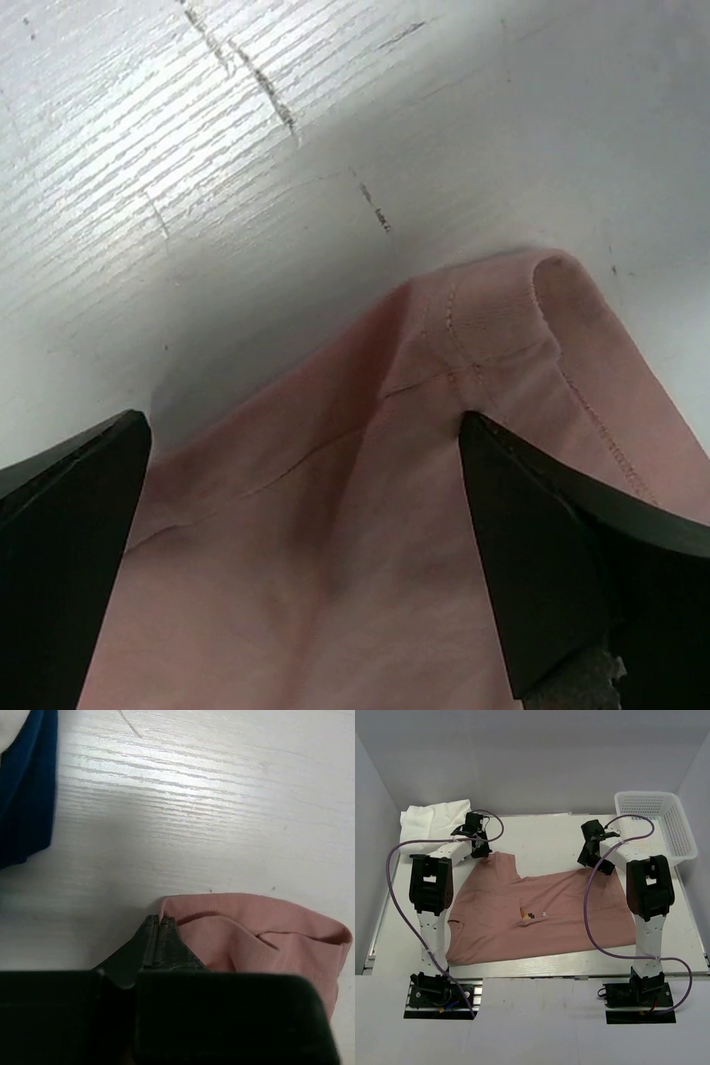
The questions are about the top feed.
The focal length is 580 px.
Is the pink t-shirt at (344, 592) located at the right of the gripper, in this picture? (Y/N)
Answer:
Y
